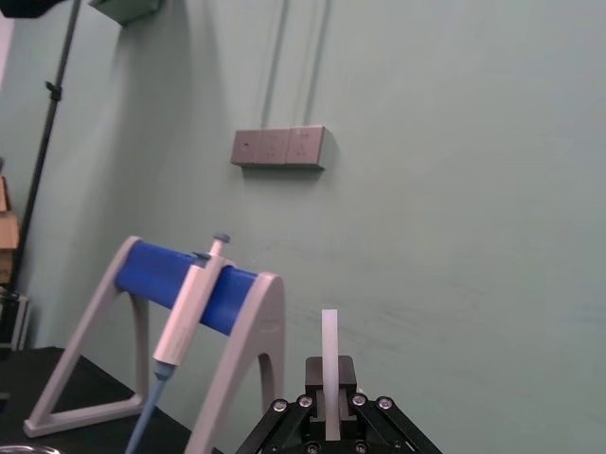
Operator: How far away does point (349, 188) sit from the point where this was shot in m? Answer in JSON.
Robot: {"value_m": 0.789}
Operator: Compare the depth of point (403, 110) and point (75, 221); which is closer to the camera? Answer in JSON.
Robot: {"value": "point (403, 110)"}
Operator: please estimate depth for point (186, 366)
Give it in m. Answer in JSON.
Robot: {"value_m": 0.976}
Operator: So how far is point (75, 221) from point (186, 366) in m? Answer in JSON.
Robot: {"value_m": 0.842}
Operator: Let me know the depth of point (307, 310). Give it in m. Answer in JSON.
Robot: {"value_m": 0.804}
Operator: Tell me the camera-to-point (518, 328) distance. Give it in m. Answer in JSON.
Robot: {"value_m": 0.586}
